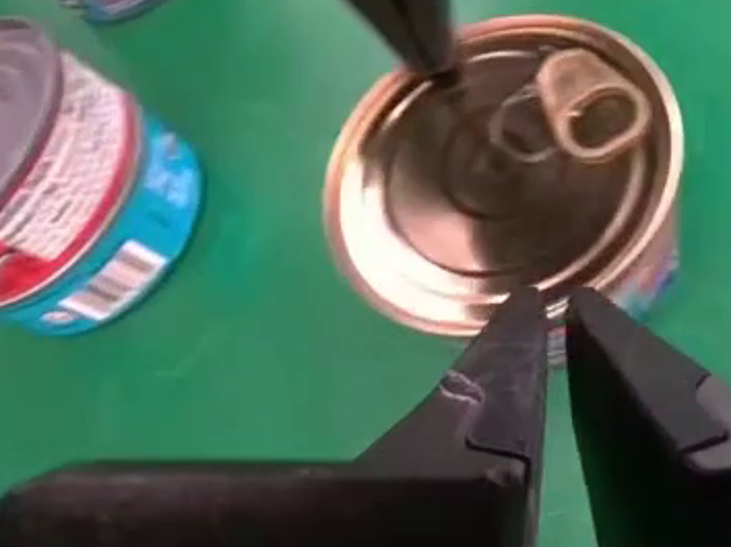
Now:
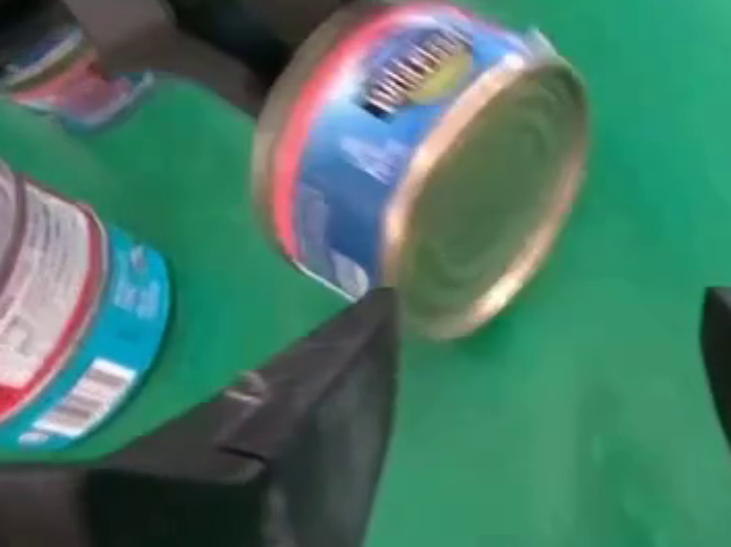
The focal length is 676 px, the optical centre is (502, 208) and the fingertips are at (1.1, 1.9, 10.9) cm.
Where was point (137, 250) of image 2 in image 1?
[168, 137]
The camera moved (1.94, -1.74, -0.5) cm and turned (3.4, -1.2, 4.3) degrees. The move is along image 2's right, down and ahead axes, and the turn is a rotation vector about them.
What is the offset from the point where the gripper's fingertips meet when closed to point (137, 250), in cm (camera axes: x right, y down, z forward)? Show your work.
Same point in image 1: (168, 137)
Lens distortion: small
With the camera's turn undone = (168, 137) rotated by (-3.4, 1.2, -4.3) degrees = (184, 202)
Disparity in y = 202 - 250 = -48 px
Pixels from centre = 202 - 208 = -6 px
Depth = (focal length * move down - pixels from centre * move ahead) / disparity = (676 * (-1.74) - (-6) * (-0.5)) / (-48) = (-1176.24 - 3) / (-48) = -1179.24 / (-48) = 24.6 cm
Right of the camera = (x - centre x) * depth / focal length = (137 - 502) * 24.6 / 676 = -13.3 cm
Down from the camera = (y - centre y) * depth / focal length = (250 - 208) * 24.6 / 676 = 1.5 cm
Offset = (right, down, depth) - fingertips = (-13.3, 1.5, 24.6) - (1.1, 1.9, 10.9) = (-14.4, -0.4, 13.7) cm
If I closed now, would that point be between the fingertips? no
